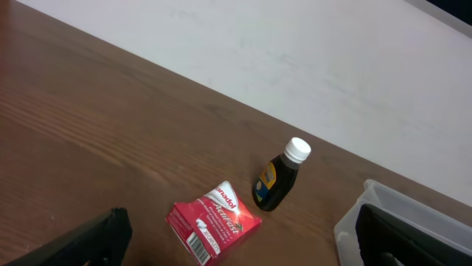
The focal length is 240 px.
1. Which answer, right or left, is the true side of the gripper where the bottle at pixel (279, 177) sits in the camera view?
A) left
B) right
B
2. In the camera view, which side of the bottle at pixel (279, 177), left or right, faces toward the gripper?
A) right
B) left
B
